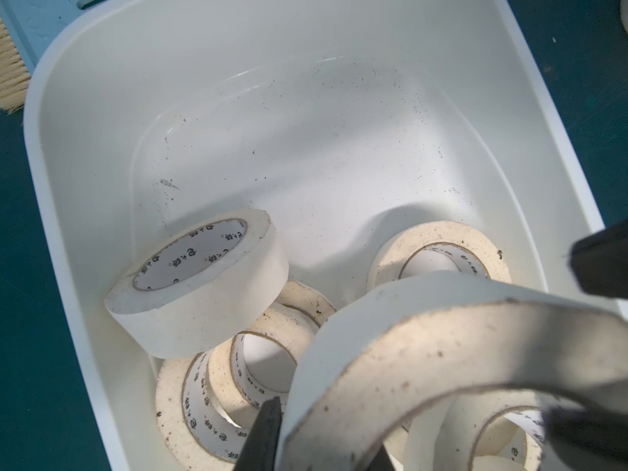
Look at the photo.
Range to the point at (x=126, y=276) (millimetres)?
188 millimetres
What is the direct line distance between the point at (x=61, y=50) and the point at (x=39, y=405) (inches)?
10.7 inches
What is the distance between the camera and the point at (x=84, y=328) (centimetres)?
15.6 centimetres
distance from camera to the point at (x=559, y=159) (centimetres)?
17.1 centimetres
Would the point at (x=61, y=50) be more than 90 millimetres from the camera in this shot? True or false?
true
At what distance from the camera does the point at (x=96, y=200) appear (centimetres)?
19.4 centimetres
